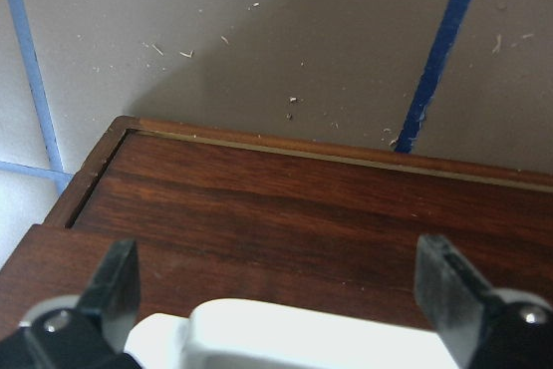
Looking at the image, is the white handle at (x=316, y=333) situated on the gripper's left or right? Going by the photo, right.
What's the remaining forward stroke to the white handle at (x=316, y=333)? Give it in m. 0.010 metres along the approach axis.
